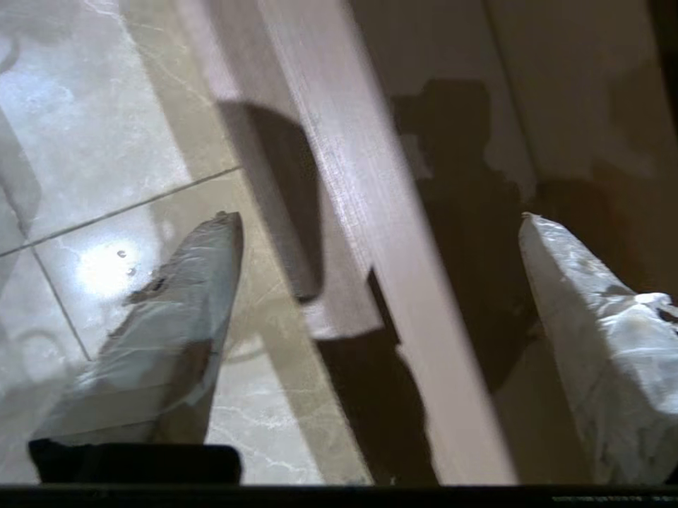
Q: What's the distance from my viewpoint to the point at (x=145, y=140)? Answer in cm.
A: 47.9cm
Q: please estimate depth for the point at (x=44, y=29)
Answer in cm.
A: 45.4cm
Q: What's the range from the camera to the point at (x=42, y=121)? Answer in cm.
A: 46.1cm
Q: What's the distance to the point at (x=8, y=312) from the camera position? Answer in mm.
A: 471mm
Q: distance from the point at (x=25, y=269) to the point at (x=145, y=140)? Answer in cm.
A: 18.0cm
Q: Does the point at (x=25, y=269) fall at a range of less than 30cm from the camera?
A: no
